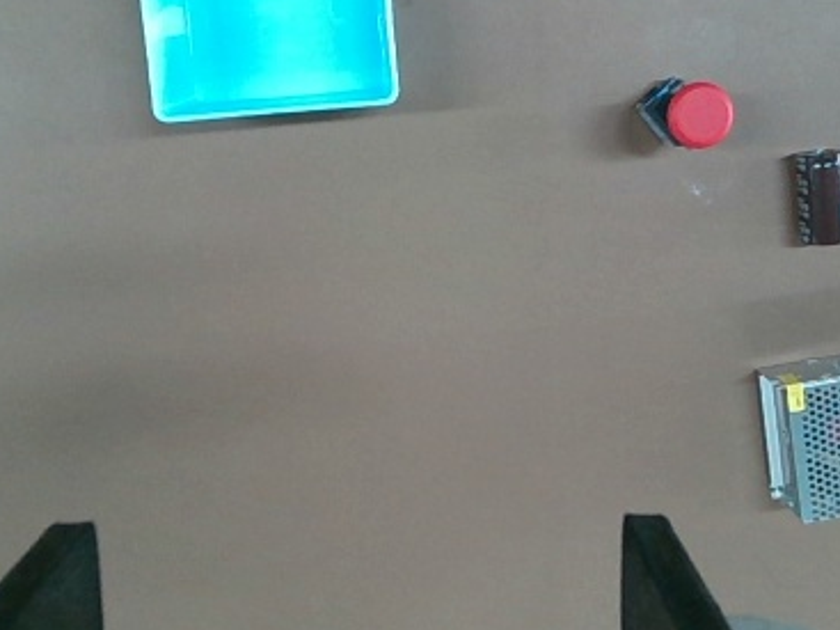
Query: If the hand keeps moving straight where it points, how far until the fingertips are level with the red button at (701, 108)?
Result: Still 358 millimetres.
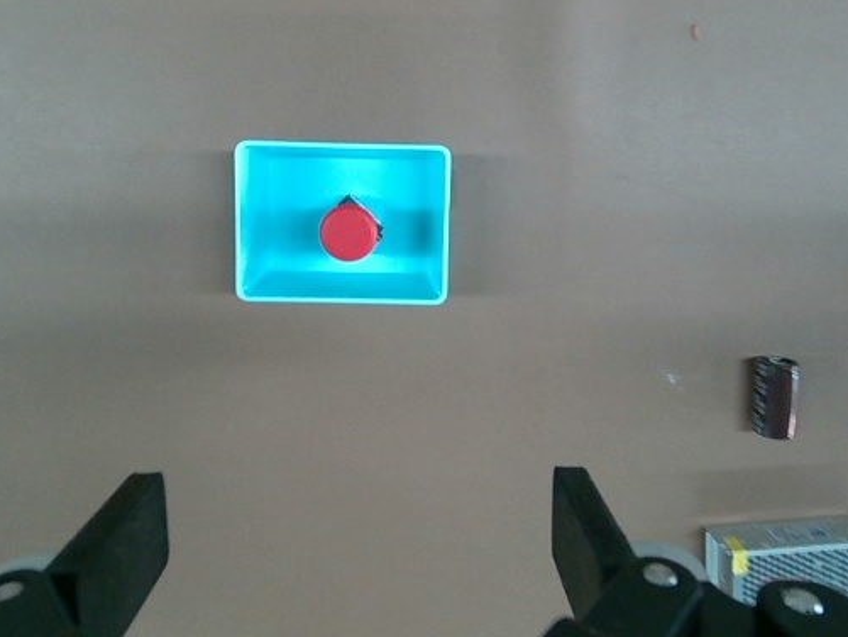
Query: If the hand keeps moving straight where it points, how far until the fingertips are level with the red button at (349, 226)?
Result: Still 274 millimetres.
